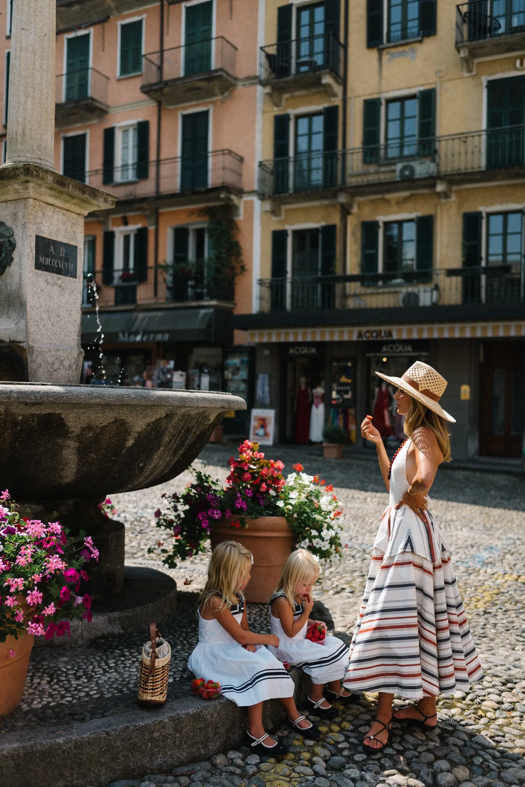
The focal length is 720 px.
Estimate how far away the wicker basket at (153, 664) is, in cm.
287.1
